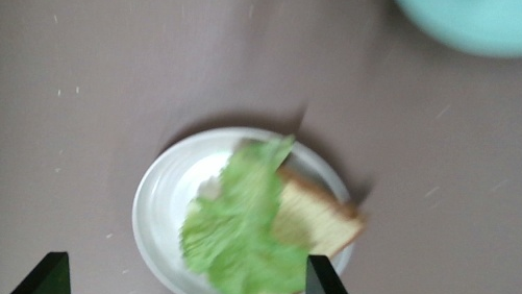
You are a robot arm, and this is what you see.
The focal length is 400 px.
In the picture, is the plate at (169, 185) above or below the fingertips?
Above.
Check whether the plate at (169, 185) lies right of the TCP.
No.
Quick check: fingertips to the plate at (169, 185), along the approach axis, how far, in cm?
21 cm.
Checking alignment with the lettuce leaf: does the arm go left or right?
Right.
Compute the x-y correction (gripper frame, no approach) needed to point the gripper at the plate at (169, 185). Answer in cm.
Left: 3 cm and down: 3 cm.
